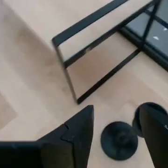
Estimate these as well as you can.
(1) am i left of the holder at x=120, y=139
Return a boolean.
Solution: True
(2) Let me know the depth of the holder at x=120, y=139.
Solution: 27.8 centimeters
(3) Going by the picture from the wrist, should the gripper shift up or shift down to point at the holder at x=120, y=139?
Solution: Down
